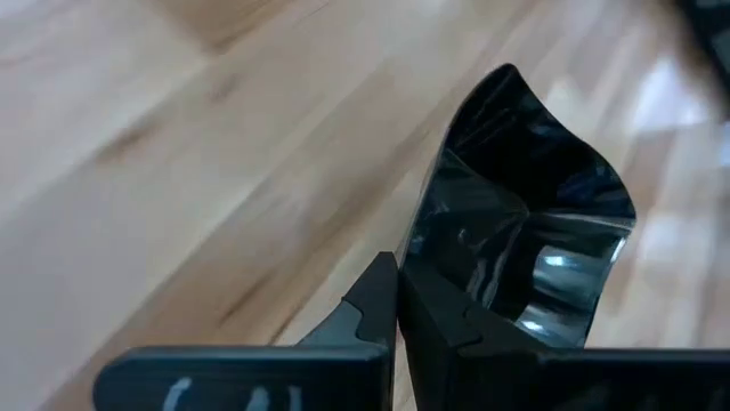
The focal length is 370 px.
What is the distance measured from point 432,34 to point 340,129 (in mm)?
80

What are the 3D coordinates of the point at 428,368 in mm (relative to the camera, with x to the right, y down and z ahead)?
(12, 32, 73)

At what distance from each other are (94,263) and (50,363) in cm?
3.0

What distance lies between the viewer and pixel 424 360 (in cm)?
7.4

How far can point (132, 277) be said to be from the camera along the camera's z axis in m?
0.118

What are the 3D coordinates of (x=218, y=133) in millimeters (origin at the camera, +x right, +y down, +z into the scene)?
(-55, -28, 136)

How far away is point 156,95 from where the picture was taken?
0.418 feet

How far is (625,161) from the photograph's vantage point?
0.265 meters

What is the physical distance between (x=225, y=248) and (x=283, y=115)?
0.057 m

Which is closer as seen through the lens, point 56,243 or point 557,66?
point 56,243

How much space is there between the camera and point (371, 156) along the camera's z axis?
0.541 feet

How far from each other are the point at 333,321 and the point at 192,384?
0.106 feet

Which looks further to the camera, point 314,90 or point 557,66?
point 557,66

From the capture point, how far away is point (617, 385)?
3.6cm

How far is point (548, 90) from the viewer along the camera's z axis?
232 mm

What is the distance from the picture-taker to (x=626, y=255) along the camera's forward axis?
0.251m
